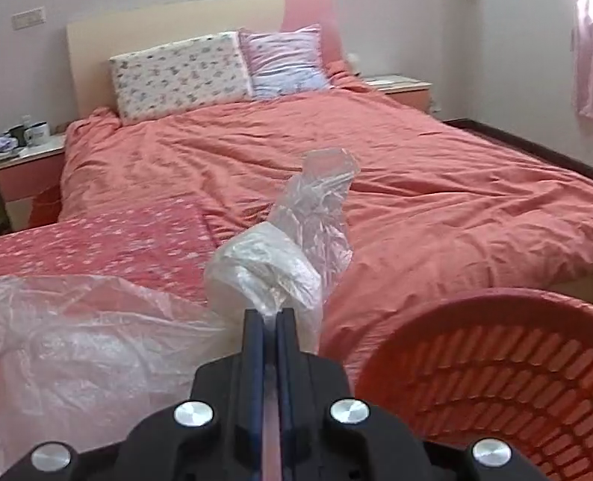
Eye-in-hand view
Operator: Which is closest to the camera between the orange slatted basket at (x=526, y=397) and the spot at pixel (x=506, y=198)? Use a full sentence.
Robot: In the depth comparison of the orange slatted basket at (x=526, y=397) and the spot at pixel (x=506, y=198), the closer one is the orange slatted basket at (x=526, y=397).
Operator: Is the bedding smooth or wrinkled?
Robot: The bedding is wrinkled.
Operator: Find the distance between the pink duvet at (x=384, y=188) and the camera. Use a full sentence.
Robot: The pink duvet at (x=384, y=188) has a depth from the camera of 1.22 m.
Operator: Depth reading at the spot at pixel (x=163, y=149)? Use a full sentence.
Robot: Seen from the camera, the spot at pixel (x=163, y=149) lies at a depth of 1.68 m.
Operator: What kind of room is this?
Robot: A bedroom
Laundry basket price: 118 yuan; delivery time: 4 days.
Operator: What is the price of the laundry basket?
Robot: 118 yuan
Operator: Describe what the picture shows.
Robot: A dark gripper holds a clear plastic bag beside a red slatted basket, with a bed covered in coral-pink bedding and two patterned pillows behind.
